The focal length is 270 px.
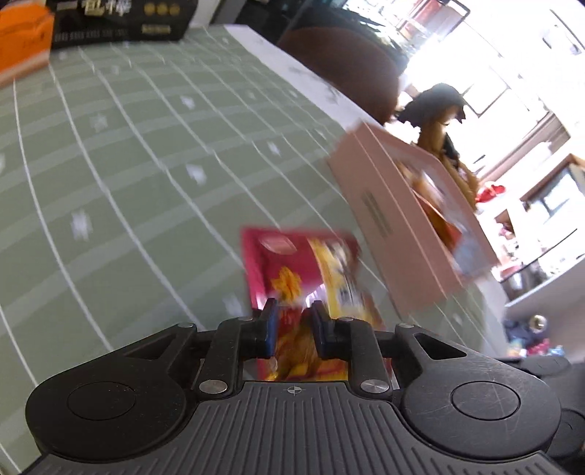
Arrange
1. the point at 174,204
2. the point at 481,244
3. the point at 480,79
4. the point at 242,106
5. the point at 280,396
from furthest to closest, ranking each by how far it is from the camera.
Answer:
the point at 480,79
the point at 481,244
the point at 242,106
the point at 174,204
the point at 280,396

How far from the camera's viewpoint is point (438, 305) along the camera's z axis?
0.924ft

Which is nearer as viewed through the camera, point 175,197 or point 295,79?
point 175,197

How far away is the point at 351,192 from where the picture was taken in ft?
0.946

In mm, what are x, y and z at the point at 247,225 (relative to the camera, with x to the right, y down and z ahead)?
(-34, -12, 203)

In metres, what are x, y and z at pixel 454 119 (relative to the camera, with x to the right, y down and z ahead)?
(1.207, -0.911, 1.634)

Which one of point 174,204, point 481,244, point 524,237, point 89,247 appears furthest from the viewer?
point 524,237

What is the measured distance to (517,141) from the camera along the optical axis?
2958 millimetres

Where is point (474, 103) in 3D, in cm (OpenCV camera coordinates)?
(295.6, -224.6, 329.7)

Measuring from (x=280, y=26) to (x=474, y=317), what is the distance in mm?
2237

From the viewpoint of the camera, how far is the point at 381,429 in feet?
0.148

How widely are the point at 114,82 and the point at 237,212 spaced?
8.14 inches

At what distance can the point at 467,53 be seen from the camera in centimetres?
289.7

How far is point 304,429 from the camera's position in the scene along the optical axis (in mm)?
47

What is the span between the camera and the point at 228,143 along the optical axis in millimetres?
244

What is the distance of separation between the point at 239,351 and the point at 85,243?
122 mm

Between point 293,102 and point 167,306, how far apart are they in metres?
0.340

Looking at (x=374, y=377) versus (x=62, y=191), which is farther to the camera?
(x=62, y=191)

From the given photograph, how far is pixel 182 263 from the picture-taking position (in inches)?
6.32

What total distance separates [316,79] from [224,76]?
24.5cm

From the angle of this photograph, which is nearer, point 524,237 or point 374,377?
point 374,377

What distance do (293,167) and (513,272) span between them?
2.786m

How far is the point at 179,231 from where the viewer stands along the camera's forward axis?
0.171 meters
